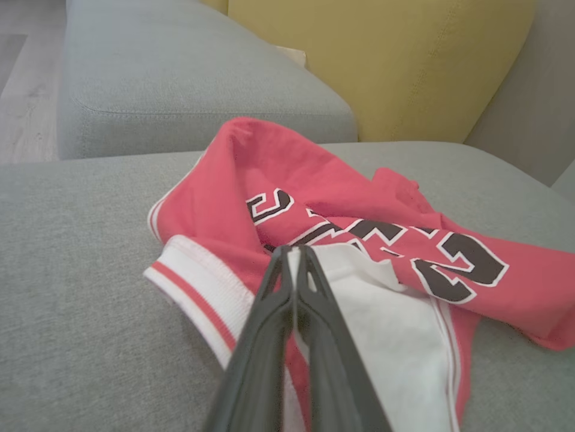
camera to the garment @ (x=347, y=198) distance pls
Report lengths in cm. -> 21.1
How far off is the point at (x=463, y=141) from whoever took this picture? Report lengths in cm. -> 79.4
I want to know how far the point at (x=293, y=77) is from the camera. Report lengths in cm. -> 66.6
How far does the camera sit from the point at (x=486, y=285)? Report lengths in cm. -> 17.2
Let me know the depth of the point at (x=415, y=260). Report lengths in cm. -> 16.9
How far does the point at (x=278, y=68) lie from the point of view of this shot? Report lengths in cm. -> 68.8
How far from the camera would you say the point at (x=180, y=371) is? Report lengths in cm. -> 13.5
